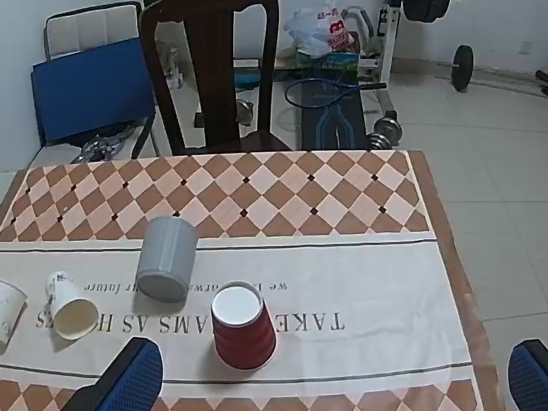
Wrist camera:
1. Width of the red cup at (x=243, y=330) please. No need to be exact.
7 centimetres.
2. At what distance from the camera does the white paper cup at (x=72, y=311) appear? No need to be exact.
50 centimetres.
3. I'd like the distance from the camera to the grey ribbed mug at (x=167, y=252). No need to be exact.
55 centimetres.
